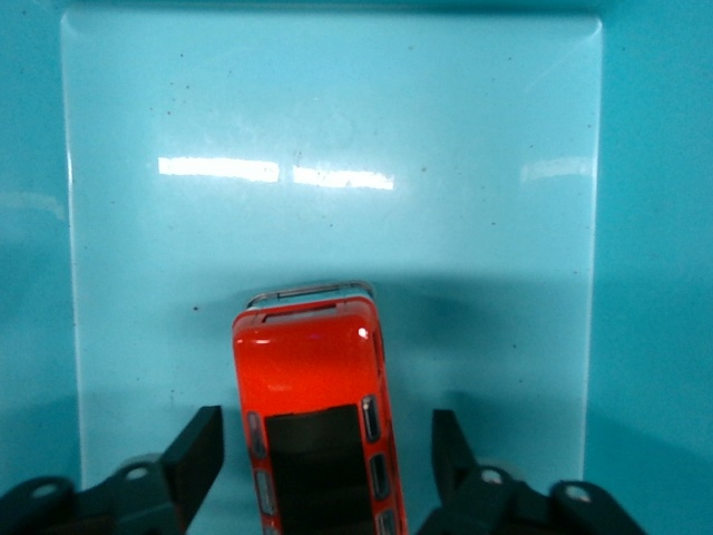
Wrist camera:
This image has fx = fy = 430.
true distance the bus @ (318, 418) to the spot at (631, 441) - 4.6 in
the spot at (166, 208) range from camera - 6.8 in
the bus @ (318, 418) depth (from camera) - 5.2 in
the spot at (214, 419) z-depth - 5.7 in
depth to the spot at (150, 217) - 6.8 in
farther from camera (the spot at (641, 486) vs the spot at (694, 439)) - The spot at (641, 486)
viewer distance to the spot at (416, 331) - 7.0 in
